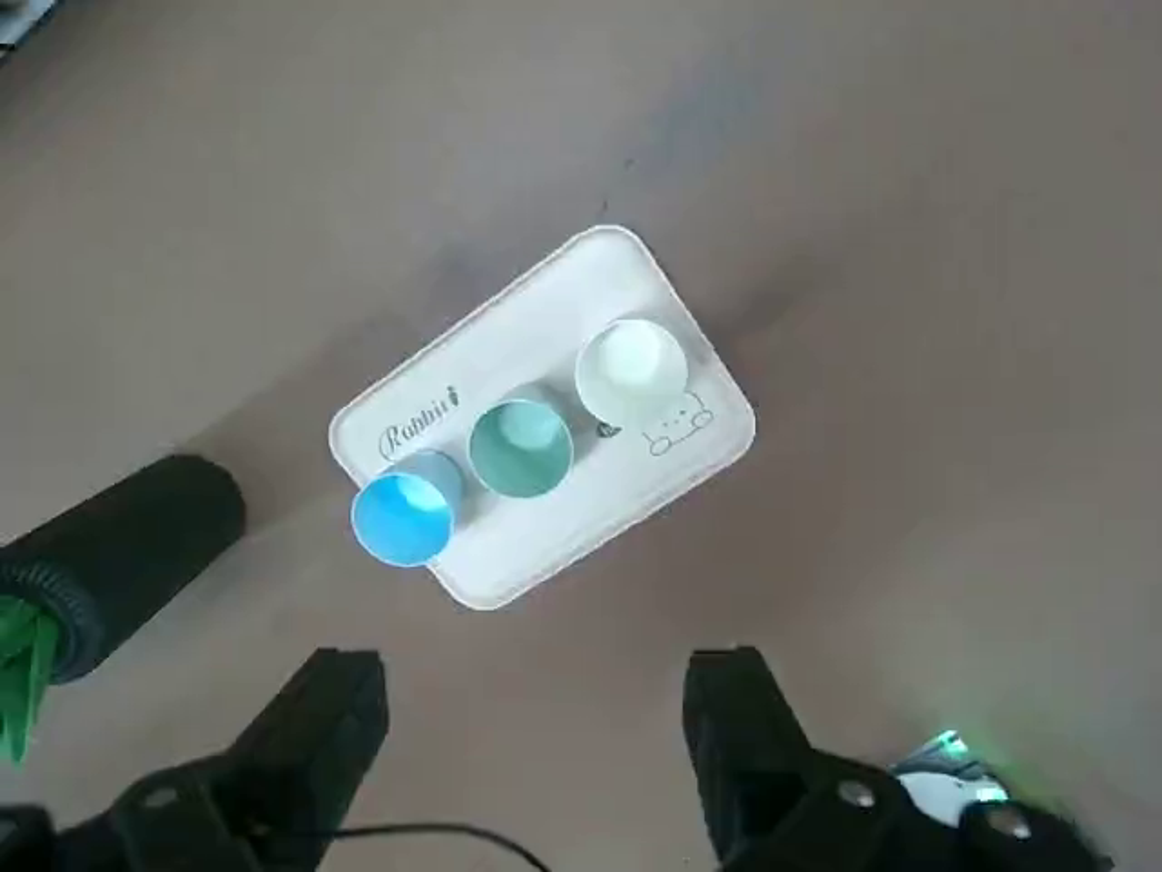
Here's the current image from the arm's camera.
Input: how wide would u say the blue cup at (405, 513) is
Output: Around 3.7 inches.
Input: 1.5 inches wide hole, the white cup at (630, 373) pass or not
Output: No.
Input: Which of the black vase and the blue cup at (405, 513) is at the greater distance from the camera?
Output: The blue cup.
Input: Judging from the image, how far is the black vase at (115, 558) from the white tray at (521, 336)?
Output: Around 12.7 inches.
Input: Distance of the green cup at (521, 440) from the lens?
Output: Around 22.7 inches.
